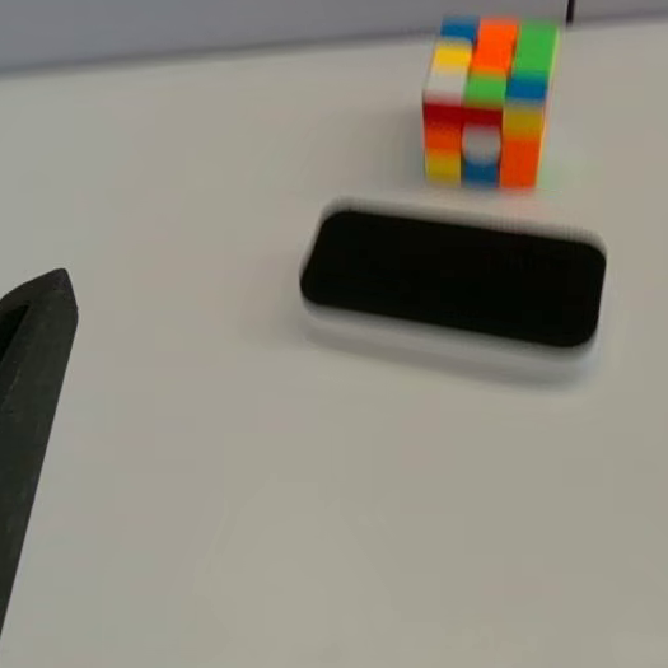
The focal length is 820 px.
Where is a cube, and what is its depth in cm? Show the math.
Position in the image: (490, 101)
Endpoints: (473, 186), (498, 18)
Size in the image = sqrt((498 - 473)^2 + (186 - 18)^2) = 170 px
True size: about 8.0 cm
Depth = focal length * true size / size in the image = 820 * 8.0 / 170 = 38.6 cm
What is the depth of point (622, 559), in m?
0.309
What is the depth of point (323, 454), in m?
0.348
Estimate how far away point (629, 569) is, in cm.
30.7
